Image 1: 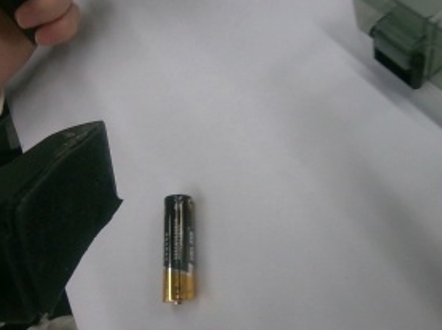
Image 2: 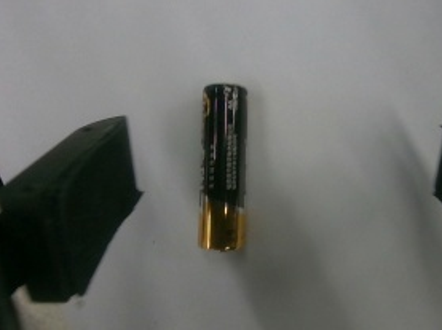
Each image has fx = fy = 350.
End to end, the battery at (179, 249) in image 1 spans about 49 millimetres.
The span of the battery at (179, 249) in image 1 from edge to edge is 14 millimetres.
